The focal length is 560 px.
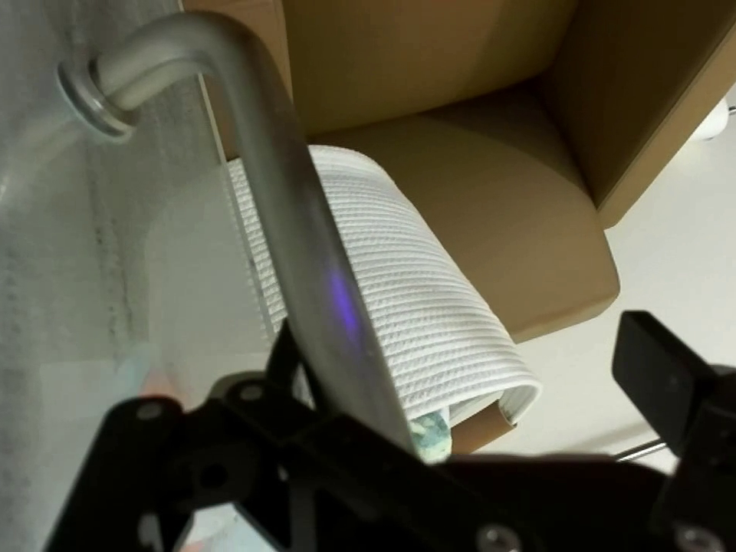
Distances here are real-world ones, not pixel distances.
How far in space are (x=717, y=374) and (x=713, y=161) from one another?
1.275 m

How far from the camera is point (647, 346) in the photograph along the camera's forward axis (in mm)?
144

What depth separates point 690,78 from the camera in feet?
2.273

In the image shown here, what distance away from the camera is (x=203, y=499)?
4.50 inches

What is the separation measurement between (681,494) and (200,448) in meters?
0.082

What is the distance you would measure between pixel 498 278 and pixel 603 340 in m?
0.279

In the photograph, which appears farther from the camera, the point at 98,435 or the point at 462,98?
the point at 462,98

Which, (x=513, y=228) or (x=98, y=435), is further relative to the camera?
(x=513, y=228)

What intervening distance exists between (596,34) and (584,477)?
2.913 feet

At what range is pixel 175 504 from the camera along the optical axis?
0.110 metres

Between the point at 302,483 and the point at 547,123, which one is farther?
the point at 547,123

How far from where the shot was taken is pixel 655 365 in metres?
0.140

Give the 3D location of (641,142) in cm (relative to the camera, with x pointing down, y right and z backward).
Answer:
(-18.9, 38.7, -80.2)

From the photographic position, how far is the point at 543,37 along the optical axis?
0.913 metres

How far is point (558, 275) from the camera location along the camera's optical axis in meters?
0.913

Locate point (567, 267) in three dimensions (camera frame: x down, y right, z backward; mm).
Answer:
(-13, 324, -917)

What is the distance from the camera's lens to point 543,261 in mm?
914
